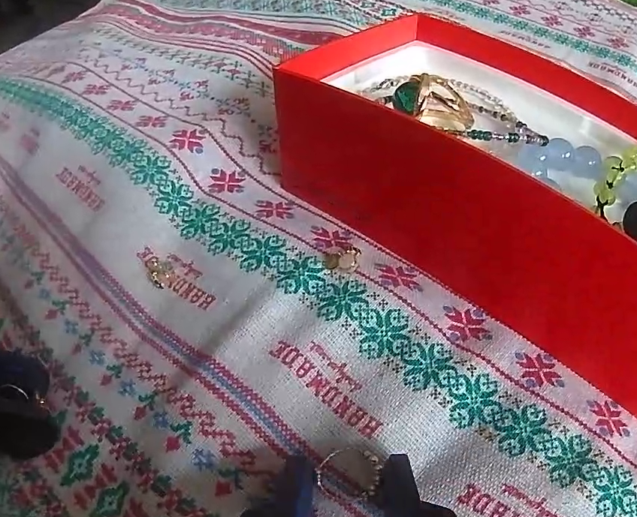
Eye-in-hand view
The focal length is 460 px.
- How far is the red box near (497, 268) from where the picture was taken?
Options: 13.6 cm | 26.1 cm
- 13.6 cm
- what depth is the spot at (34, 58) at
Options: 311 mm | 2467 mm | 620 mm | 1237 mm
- 311 mm
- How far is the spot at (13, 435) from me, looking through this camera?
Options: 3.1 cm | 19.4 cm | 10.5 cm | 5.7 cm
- 10.5 cm
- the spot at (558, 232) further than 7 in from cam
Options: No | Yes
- No
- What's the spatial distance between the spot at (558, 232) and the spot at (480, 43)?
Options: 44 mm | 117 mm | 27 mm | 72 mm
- 117 mm
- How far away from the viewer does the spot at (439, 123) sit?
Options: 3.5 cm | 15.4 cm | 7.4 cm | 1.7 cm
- 15.4 cm
